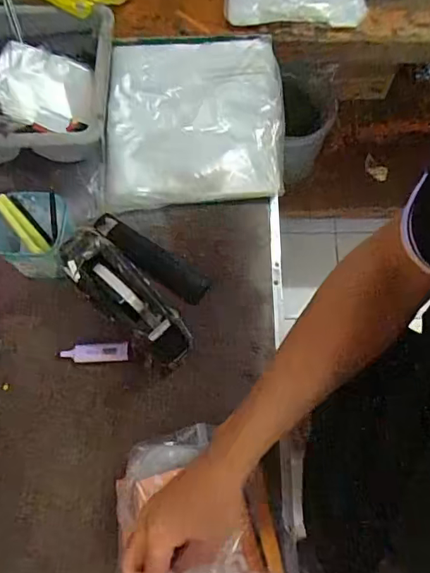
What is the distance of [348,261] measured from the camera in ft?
1.467

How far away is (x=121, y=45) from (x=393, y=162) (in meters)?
1.012

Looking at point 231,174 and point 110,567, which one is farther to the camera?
point 231,174

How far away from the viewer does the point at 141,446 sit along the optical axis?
61.2 centimetres

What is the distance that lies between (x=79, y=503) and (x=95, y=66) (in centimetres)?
74.3

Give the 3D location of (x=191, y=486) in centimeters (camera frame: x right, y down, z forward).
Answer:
(-2.1, 18.3, 46.2)

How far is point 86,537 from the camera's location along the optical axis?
619 millimetres

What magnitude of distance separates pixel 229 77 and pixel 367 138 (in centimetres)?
76.4

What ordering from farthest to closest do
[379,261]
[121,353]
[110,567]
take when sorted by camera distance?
1. [121,353]
2. [110,567]
3. [379,261]

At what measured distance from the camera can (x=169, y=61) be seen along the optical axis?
33.37 inches

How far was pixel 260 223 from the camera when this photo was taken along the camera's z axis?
0.751 metres

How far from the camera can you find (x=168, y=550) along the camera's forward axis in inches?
17.11

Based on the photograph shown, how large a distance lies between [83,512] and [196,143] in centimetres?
56.3

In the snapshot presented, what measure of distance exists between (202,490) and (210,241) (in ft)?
1.271

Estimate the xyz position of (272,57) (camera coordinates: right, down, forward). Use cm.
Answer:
(10.0, -39.8, 83.9)

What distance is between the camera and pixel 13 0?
0.812 metres

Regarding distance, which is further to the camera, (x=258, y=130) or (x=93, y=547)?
(x=258, y=130)

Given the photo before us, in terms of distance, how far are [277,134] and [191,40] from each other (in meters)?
0.293

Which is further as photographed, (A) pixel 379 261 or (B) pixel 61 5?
(B) pixel 61 5

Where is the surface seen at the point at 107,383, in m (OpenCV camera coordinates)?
(-0.148, 0.132, 0.686)

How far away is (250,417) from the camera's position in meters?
0.478

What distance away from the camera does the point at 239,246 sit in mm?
745

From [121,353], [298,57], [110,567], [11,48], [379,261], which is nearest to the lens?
[379,261]
